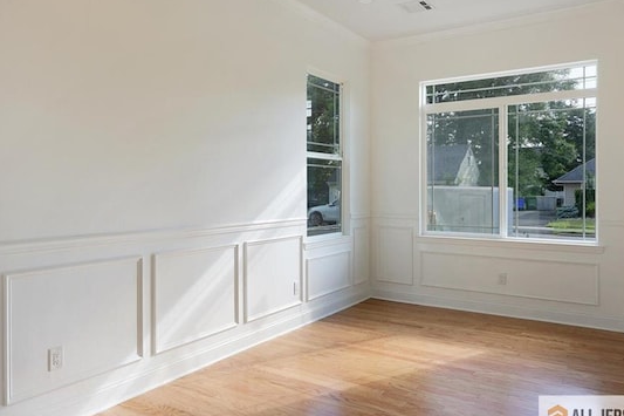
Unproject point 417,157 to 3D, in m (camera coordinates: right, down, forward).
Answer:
(1.13, -0.54, 5.22)

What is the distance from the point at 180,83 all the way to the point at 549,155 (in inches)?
134

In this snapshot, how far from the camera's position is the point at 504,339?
4.06 m

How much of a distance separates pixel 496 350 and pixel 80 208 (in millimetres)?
3082

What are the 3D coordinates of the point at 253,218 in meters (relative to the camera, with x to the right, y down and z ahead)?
(-0.46, 0.08, 3.85)

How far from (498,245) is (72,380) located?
385 centimetres

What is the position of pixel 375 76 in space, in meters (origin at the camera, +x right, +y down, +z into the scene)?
(0.70, -1.46, 5.43)

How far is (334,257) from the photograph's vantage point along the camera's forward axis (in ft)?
16.2

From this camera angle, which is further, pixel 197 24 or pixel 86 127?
pixel 197 24

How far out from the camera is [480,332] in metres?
4.25

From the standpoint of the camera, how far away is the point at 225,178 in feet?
11.7

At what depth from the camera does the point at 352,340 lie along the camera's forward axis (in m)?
4.04

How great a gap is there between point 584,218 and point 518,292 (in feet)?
3.02

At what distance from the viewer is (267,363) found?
351 centimetres

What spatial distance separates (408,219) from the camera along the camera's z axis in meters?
5.30

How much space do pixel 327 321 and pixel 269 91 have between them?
2.17 metres

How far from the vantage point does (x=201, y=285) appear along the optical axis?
11.2ft

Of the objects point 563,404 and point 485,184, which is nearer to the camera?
point 563,404

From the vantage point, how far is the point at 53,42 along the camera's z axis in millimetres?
2494

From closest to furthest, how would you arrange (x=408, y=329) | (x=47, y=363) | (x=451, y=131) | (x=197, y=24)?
(x=47, y=363) < (x=197, y=24) < (x=408, y=329) < (x=451, y=131)

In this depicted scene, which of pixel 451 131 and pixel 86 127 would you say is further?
pixel 451 131

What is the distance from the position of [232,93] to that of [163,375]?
2.01m

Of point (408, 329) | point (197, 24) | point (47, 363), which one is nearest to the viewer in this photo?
point (47, 363)
